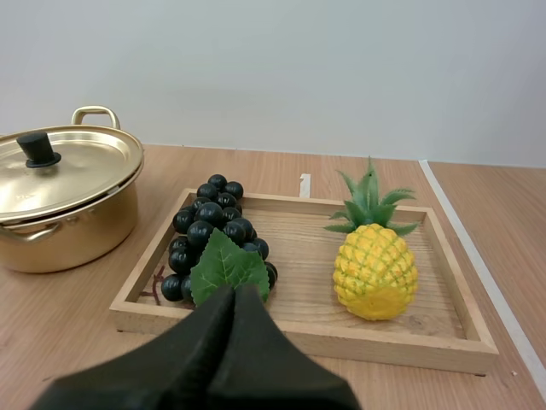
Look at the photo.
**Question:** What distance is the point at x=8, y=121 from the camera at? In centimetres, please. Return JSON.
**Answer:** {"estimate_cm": 50.8}

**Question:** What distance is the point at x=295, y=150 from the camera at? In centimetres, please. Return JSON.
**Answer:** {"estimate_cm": 48.2}

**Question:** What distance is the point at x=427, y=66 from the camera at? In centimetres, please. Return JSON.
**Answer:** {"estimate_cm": 39.6}

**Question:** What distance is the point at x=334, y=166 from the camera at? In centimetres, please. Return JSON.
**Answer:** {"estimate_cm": 45.2}

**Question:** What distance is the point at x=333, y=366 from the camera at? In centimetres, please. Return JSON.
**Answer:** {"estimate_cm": 22.4}

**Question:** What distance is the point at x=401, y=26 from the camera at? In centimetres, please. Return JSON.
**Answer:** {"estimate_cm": 37.5}

